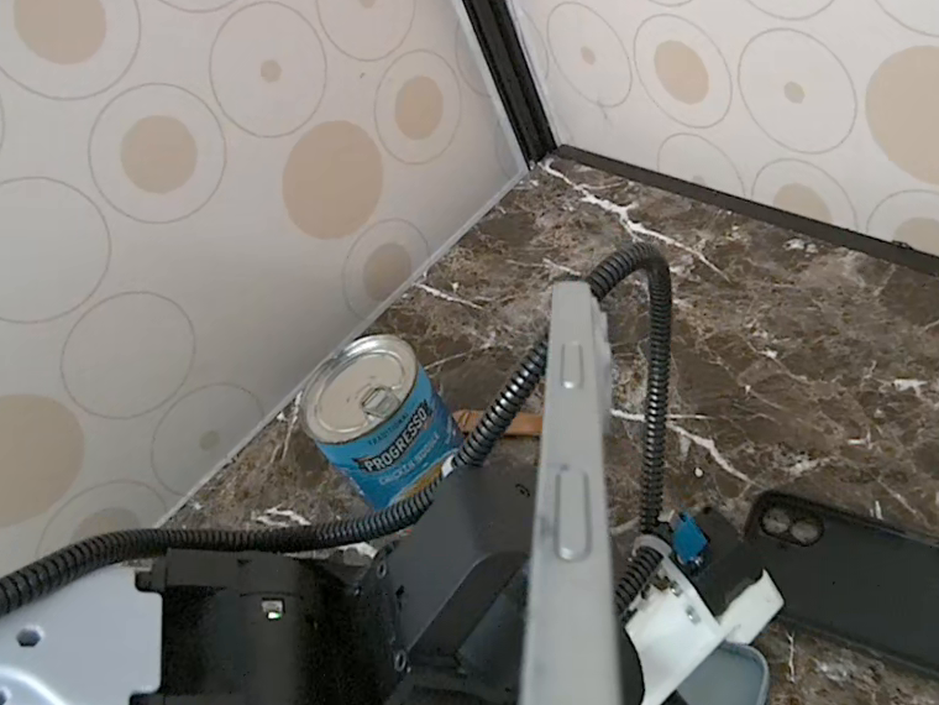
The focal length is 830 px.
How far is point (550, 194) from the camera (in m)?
0.828
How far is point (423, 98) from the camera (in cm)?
82.2
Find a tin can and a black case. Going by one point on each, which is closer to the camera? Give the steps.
Tin can: at (382, 422), depth ≈ 52.6 cm
Black case: at (888, 583), depth ≈ 46.9 cm
Depths: 46.9 < 52.6
Closer to the camera: black case
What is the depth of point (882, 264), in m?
0.634
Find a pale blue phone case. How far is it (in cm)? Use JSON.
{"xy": [736, 696], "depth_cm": 45.6}
